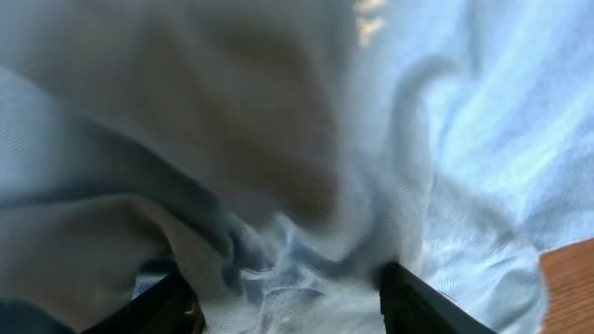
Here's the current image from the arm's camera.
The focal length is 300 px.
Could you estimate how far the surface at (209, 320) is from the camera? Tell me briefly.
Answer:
Close to 9.7 centimetres.
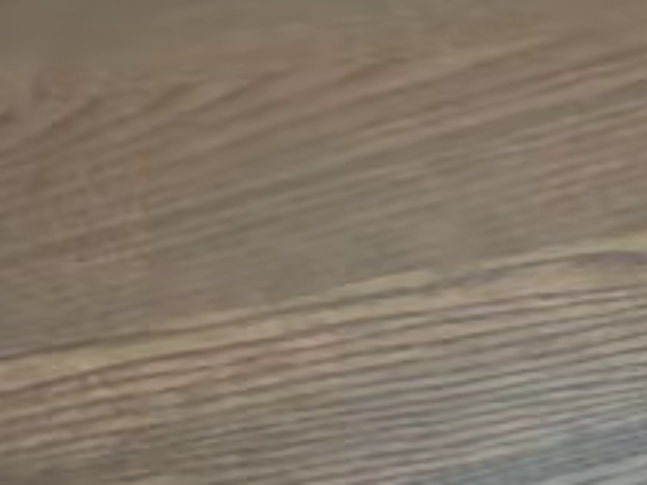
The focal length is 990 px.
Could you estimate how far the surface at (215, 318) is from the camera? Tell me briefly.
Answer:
Close to 31.2 centimetres.
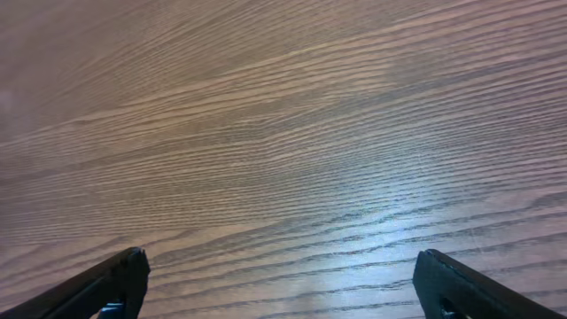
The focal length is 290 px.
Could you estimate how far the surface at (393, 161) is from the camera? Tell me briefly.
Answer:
Close to 19.4 centimetres.
